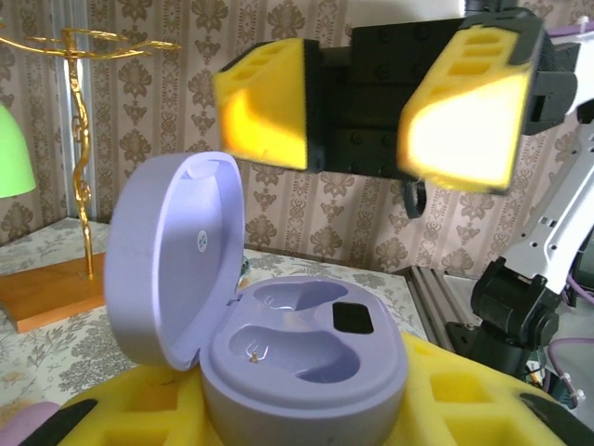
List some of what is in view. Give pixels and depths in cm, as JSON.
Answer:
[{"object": "lilac charging case", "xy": [307, 363], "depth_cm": 6.9}]

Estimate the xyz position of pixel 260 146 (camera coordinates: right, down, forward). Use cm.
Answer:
(-1.5, -3.0, 14.0)

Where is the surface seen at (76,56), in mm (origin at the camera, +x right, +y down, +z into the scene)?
(-262, -196, 420)

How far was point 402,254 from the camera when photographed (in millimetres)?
765

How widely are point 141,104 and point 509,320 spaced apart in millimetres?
724

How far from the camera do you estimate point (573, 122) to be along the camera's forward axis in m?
0.65

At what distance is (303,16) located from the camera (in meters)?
0.64

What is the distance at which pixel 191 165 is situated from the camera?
68 mm

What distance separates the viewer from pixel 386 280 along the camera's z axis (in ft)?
2.27

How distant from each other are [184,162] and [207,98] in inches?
27.55

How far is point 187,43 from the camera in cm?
67.4

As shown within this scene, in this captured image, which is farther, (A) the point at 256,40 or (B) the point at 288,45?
(A) the point at 256,40

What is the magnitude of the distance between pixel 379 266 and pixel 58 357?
0.58 meters

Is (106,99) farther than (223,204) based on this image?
Yes

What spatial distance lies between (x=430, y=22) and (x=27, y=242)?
0.73 m

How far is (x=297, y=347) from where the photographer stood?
71 millimetres

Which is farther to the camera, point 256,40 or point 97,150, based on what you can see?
point 97,150

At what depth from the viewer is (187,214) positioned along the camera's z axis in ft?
0.26
